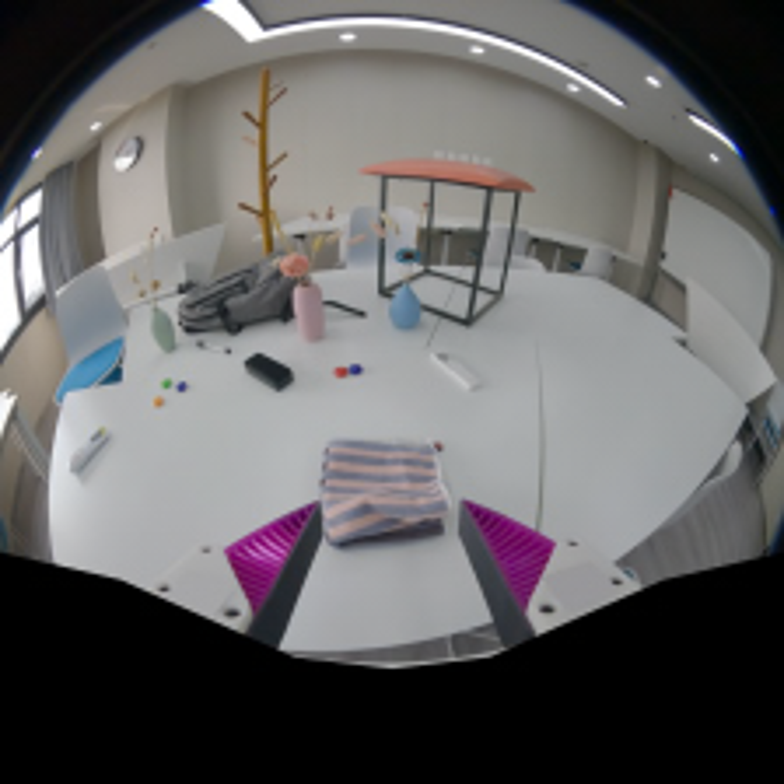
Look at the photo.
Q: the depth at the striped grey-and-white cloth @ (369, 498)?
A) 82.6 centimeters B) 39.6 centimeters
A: B
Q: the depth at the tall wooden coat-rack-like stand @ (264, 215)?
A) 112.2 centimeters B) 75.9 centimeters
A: A
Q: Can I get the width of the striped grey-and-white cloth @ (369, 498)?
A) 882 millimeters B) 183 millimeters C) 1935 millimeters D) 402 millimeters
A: B
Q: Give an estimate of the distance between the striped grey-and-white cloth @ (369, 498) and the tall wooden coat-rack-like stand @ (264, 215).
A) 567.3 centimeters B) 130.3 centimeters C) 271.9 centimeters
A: B
